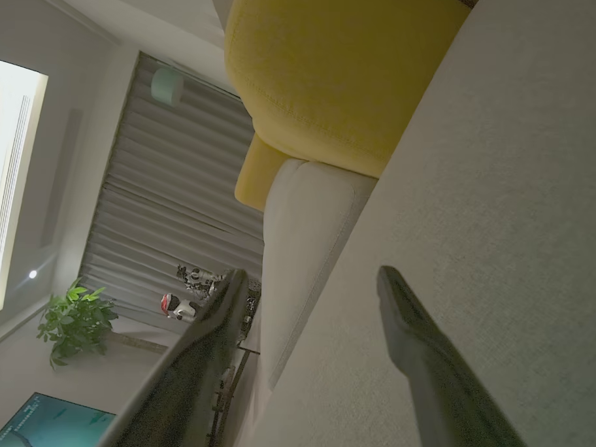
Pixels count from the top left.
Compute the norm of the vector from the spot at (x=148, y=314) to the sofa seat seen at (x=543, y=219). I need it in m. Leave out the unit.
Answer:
4.58
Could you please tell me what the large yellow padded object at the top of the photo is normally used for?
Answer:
It is normally used as a cushion to lean or rest against.
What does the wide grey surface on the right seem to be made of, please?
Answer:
It seems to be covered in woven fabric.
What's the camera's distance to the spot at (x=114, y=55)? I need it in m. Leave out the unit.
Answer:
3.46
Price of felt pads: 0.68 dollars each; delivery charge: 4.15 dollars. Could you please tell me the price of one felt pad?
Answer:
0.68 dollars
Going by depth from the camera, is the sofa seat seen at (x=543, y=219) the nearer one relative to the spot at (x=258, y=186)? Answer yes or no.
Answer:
yes
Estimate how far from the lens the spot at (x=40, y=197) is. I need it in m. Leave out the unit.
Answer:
3.28
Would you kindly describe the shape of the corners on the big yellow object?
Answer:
Softly rounded.
